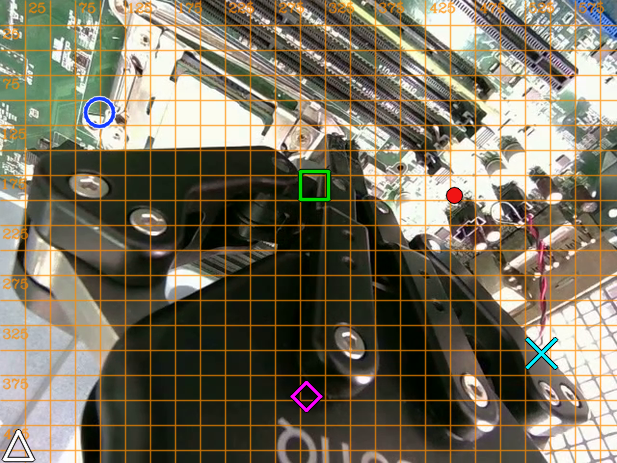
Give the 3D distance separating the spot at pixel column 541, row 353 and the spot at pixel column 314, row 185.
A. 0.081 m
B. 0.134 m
A

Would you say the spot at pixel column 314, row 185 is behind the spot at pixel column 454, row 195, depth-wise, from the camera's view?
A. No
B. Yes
A

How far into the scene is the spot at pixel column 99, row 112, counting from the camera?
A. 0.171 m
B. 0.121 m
A

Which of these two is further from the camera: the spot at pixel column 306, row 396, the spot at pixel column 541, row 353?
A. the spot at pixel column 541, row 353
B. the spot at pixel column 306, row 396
A

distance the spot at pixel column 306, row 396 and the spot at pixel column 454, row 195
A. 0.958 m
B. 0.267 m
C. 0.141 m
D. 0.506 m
C

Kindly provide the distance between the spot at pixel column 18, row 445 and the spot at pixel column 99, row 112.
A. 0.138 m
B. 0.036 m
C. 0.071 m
A

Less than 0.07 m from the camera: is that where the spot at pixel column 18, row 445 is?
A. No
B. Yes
A

